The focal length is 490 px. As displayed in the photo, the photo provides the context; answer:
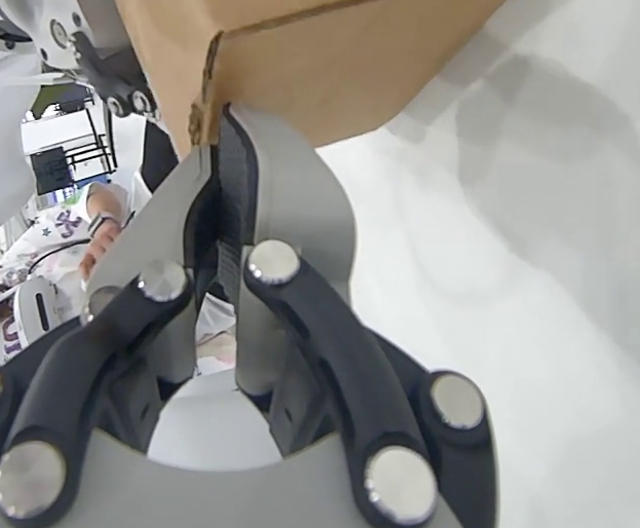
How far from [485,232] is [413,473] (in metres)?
0.110

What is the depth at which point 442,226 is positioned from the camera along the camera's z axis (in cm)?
18.2

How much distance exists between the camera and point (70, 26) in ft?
0.487

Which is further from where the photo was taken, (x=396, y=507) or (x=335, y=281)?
(x=335, y=281)

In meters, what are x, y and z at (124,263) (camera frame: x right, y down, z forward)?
(-0.038, 0.001, 0.093)

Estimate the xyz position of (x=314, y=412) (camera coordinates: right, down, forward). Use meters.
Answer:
(-0.002, 0.022, 0.083)

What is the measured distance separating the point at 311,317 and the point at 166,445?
1.504ft

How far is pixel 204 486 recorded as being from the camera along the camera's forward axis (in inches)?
2.48

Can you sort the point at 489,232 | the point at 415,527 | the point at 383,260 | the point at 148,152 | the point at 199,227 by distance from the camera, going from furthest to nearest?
1. the point at 148,152
2. the point at 383,260
3. the point at 489,232
4. the point at 199,227
5. the point at 415,527

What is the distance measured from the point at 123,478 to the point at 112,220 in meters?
0.943

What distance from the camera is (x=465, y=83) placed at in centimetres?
13.8

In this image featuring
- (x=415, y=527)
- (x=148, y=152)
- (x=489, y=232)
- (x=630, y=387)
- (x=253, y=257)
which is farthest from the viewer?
(x=148, y=152)

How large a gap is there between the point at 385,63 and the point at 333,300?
0.226 feet

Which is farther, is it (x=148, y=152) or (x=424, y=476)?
(x=148, y=152)

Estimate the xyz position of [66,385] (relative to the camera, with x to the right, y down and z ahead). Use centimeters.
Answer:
(-3.6, 1.7, 6.9)

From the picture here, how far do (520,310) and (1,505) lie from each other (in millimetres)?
147

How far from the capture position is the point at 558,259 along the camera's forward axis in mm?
141

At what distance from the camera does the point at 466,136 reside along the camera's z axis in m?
0.149

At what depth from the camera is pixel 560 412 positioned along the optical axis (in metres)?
0.172

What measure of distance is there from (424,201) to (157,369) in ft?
0.406

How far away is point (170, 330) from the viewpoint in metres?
0.085

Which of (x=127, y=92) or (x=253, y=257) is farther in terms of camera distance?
(x=127, y=92)

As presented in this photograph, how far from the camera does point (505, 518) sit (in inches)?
9.26
